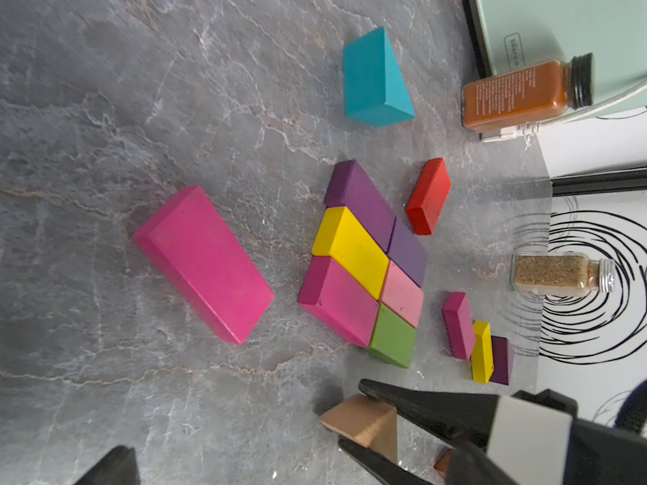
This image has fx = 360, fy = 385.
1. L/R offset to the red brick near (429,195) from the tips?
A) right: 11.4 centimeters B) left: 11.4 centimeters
A)
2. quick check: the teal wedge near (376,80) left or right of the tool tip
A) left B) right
B)
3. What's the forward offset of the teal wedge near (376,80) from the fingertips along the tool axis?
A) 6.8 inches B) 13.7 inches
A)
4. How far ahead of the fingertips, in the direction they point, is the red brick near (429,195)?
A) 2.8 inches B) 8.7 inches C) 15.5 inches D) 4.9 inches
B)
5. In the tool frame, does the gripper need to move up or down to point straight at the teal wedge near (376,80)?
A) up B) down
A)
